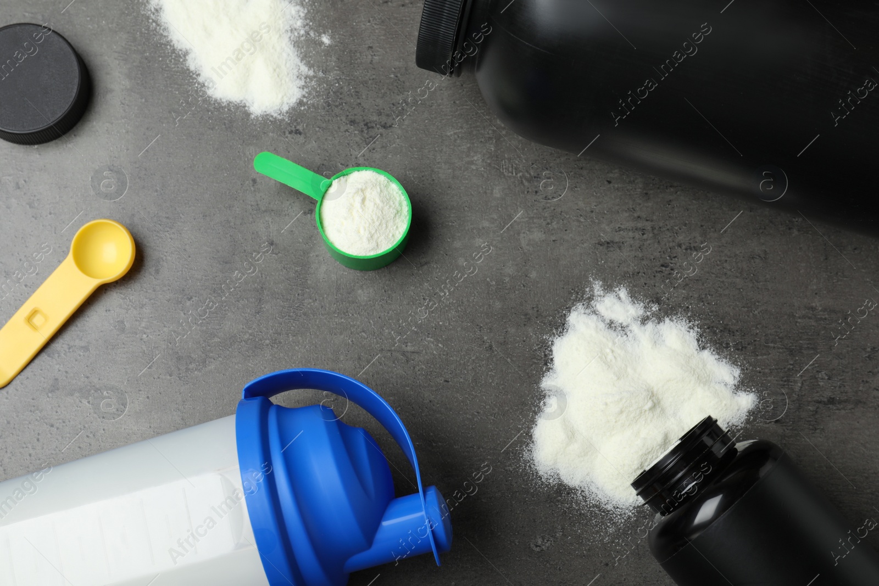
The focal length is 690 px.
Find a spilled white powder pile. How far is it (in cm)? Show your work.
Position in the image: (626, 396)
Endpoints: (541, 475), (694, 329)
Span in pixels = sqrt((694 - 541)^2 + (475 - 329)^2) = 211 px
True span ≈ 14.3 cm
Depth = focal length * true span / span in pixels = 690 * 14.3 / 211 = 46.8 cm
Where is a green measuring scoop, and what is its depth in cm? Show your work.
Position in the image: (318, 193)
Endpoints: (262, 152), (398, 256)
Span in pixels = sqrt((398 - 262)^2 + (256 - 152)^2) = 171 px
True span ≈ 11.6 cm
Depth = focal length * true span / span in pixels = 690 * 11.6 / 171 = 46.8 cm
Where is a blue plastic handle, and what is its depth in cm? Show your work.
Position in the image: (351, 395)
Endpoints: (283, 370), (438, 551)
Span in pixels = sqrt((438 - 283)^2 + (551 - 370)^2) = 238 px
True span ≈ 14.3 cm
Depth = focal length * true span / span in pixels = 690 * 14.3 / 238 = 41.5 cm
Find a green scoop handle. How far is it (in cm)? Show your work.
Position in the image: (291, 175)
Endpoints: (253, 158), (326, 190)
Span in pixels = sqrt((326 - 253)^2 + (190 - 158)^2) = 80 px
True span ≈ 5.4 cm
Depth = focal length * true span / span in pixels = 690 * 5.4 / 80 = 46.6 cm
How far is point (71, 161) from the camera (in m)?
0.498
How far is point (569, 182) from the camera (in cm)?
49.7
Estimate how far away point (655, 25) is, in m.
0.391
